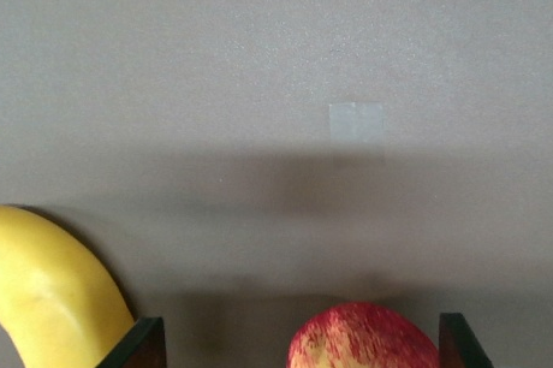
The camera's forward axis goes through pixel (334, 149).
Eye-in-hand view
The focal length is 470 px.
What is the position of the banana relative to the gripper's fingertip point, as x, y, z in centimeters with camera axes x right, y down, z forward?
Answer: (-10.7, -0.8, 2.1)
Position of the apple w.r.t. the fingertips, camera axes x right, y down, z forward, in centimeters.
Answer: (2.1, 1.5, 0.1)
